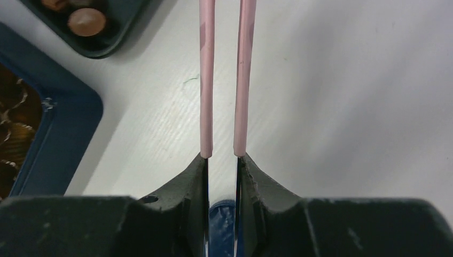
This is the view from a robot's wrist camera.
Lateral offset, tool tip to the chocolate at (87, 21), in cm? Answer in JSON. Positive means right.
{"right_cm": -12.7}
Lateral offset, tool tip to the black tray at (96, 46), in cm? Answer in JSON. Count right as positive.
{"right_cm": -12.3}
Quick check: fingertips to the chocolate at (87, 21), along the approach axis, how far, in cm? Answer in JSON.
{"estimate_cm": 13.1}
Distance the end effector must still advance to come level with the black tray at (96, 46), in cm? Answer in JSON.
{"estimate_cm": 12.1}
